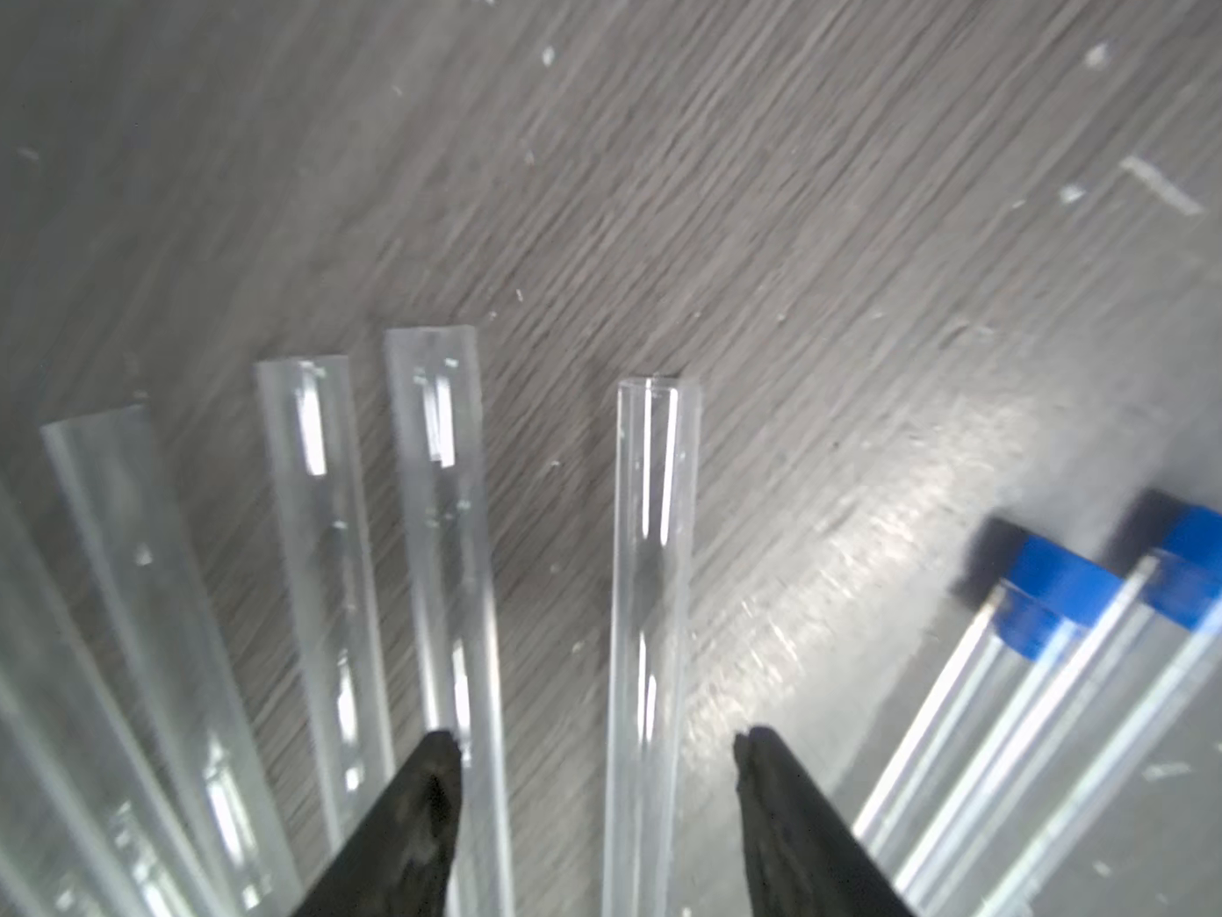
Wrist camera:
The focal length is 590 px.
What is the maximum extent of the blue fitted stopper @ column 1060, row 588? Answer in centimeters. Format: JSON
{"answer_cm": 2.0}

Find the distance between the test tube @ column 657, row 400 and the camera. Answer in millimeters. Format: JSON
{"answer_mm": 115}

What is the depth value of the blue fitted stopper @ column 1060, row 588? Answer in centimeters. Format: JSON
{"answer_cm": 10.9}

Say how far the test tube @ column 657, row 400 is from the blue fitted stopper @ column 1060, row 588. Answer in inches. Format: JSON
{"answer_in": 3.2}

